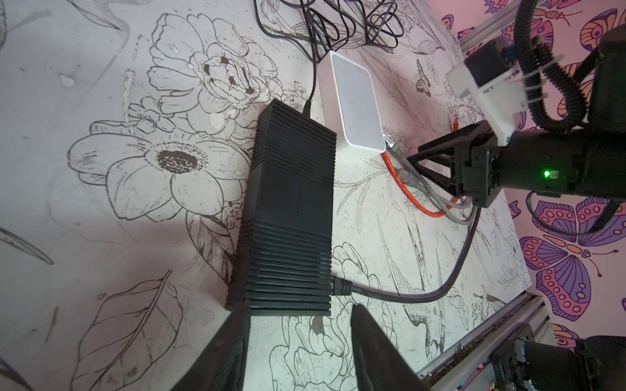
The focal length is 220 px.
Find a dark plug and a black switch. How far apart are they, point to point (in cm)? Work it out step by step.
Dark plug: at (342, 287), depth ≈ 18.7 cm
Black switch: at (291, 210), depth ≈ 15.4 cm
Difference across the image ≈ 7.7 cm
Depth difference = 18.7 − 15.4 = 3.3 cm
Total distance = √(difference across the image² + depth difference²) = √(7.7² + 3.3²) = 8.4 cm
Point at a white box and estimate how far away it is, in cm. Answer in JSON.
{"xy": [355, 105], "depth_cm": 23.8}
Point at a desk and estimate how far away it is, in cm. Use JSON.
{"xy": [101, 253], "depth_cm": 11.3}
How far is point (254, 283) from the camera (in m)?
0.13
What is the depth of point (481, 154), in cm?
22.3
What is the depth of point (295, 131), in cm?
17.2
